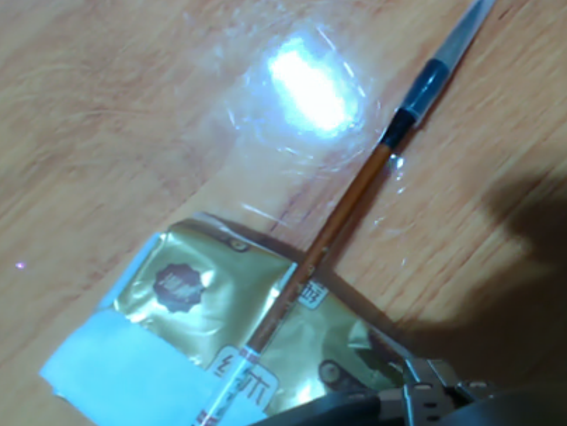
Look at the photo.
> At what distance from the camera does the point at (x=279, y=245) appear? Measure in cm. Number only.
29.3
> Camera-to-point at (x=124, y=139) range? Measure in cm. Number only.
30.0
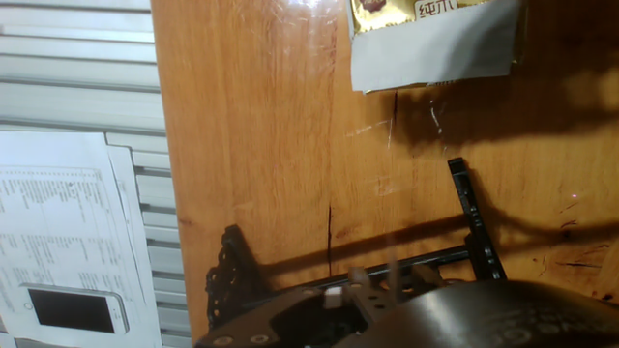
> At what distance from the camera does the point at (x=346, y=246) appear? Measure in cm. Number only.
46.9
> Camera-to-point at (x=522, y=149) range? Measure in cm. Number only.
40.0
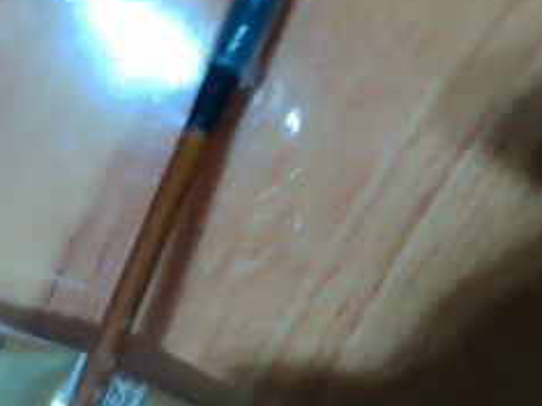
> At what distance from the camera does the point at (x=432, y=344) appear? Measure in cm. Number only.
28.1
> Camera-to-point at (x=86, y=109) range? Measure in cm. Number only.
27.6
